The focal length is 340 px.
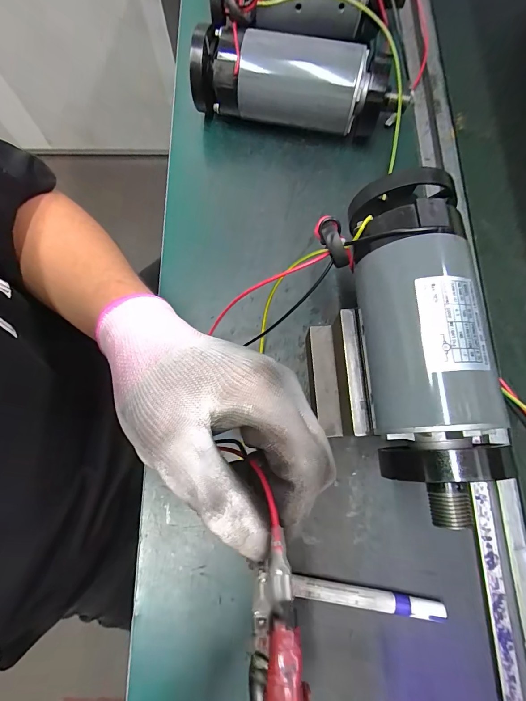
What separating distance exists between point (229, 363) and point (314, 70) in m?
0.365

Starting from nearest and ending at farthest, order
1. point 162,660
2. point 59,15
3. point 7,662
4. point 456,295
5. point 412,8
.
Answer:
1. point 456,295
2. point 162,660
3. point 7,662
4. point 412,8
5. point 59,15

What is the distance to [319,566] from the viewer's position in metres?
0.301

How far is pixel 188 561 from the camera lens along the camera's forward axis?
0.989 feet

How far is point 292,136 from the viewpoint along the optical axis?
414 mm

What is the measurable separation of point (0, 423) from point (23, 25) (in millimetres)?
1180

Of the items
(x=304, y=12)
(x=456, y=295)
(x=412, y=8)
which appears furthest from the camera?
(x=412, y=8)

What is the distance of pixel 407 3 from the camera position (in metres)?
0.452

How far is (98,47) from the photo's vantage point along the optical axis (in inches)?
41.06

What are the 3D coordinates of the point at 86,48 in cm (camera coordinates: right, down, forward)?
(-54.5, -93.0, 106.0)

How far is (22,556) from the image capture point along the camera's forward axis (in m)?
0.250

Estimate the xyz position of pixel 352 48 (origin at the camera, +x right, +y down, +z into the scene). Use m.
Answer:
(0.095, -0.319, 0.364)

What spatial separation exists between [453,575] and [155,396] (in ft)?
1.036

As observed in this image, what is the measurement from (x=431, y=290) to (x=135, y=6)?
1.146 m

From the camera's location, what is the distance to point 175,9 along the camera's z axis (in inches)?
32.36

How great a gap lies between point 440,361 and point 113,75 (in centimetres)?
142.2

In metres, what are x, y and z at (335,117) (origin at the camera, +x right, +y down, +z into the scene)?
(0.083, -0.267, 0.395)

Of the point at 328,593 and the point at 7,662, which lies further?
the point at 7,662

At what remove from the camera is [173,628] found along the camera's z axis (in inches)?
11.38

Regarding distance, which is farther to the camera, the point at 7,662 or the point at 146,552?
the point at 7,662

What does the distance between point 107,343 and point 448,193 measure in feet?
0.866

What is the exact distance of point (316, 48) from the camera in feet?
1.231

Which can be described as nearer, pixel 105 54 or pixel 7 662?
pixel 7 662
